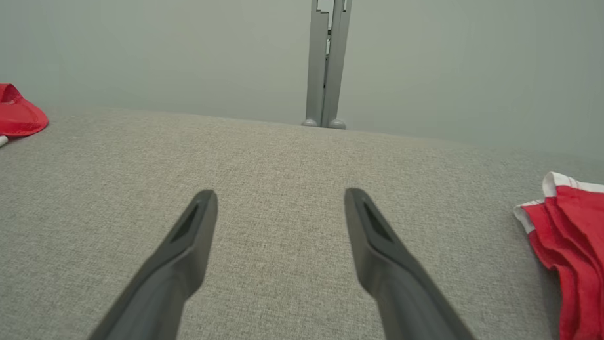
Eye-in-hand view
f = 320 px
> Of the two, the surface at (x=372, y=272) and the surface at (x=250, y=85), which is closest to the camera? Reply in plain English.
Comparing the surface at (x=372, y=272) and the surface at (x=250, y=85), the smaller distance from the camera belongs to the surface at (x=372, y=272).
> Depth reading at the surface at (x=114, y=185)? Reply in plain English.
Seen from the camera, the surface at (x=114, y=185) lies at a depth of 26.2 centimeters.
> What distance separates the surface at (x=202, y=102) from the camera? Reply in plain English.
The camera is separated from the surface at (x=202, y=102) by 65.8 centimeters.
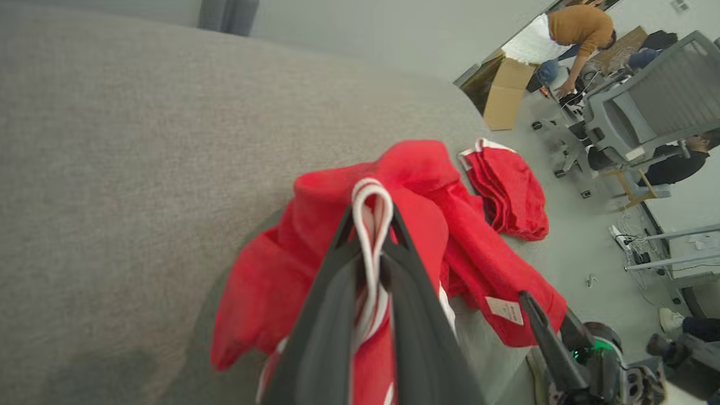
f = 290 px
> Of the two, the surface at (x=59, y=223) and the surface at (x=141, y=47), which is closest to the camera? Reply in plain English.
Comparing the surface at (x=59, y=223) and the surface at (x=141, y=47), the smaller distance from the camera belongs to the surface at (x=59, y=223).
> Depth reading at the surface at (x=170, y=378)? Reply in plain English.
Seen from the camera, the surface at (x=170, y=378) lies at a depth of 13.0 centimeters.
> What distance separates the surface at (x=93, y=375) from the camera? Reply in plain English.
The camera is separated from the surface at (x=93, y=375) by 11.5 centimeters.
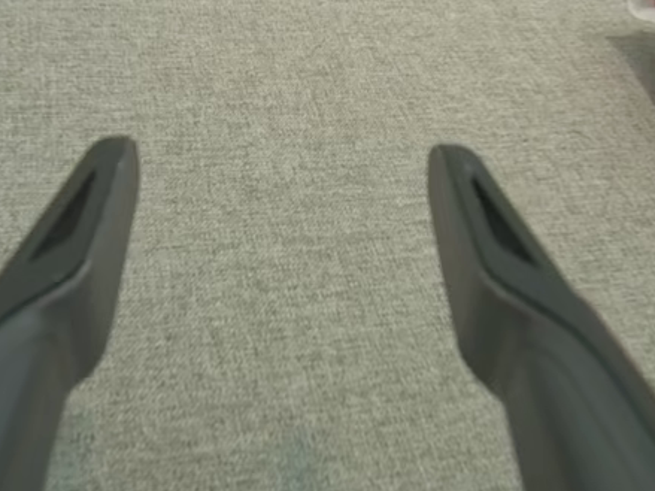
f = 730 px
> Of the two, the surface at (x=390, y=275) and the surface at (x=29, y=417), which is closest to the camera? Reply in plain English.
Comparing the surface at (x=390, y=275) and the surface at (x=29, y=417), the smaller distance from the camera belongs to the surface at (x=29, y=417).
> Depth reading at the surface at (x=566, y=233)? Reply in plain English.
Seen from the camera, the surface at (x=566, y=233) lies at a depth of 19.1 centimeters.
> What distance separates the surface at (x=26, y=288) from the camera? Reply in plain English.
The camera is separated from the surface at (x=26, y=288) by 7.7 centimeters.
